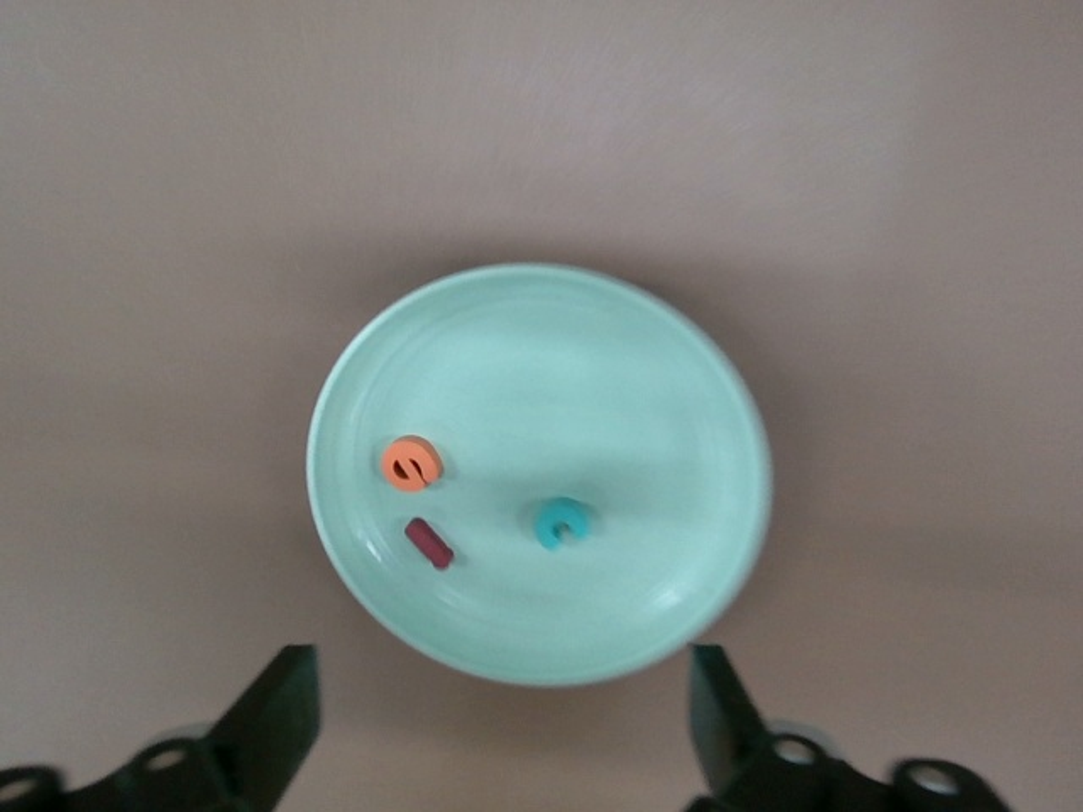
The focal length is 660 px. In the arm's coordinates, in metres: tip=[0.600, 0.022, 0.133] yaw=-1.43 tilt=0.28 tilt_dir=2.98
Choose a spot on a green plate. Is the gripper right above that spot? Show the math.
Green plate: pixel (554, 381)
Going straight down, the gripper lands at: (549, 441)
Gap right in the image ≈ 0.003 m
Gap up in the image ≈ 0.028 m
Image right, in the arm's axes = (cos(yaw), sin(yaw)) = (cos(-1.43), sin(-1.43)) = (0.140, -0.990)
Image up, in the arm's axes = (-sin(yaw), cos(yaw)) = (0.990, 0.140)
Move = gap right × image right + gap up × image up = 0.003 × (0.140, -0.990) + 0.028 × (0.990, 0.140) = (0.028, 0.001) m
New position = tip + move = (0.600, 0.022) + (0.028, 0.001) = (0.628, 0.023) m
Distance to move = √(0.028² + 0.001²) = 0.028 m
Lined up (within 0.02 m)? 0.028 ≥ 0.02, so no
